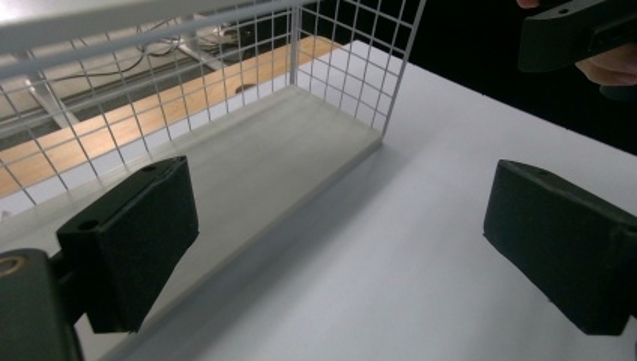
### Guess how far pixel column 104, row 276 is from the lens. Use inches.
2.4 inches

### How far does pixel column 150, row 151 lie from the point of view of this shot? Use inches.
13.0 inches

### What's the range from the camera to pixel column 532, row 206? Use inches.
2.7 inches

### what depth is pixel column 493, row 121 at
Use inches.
18.5 inches

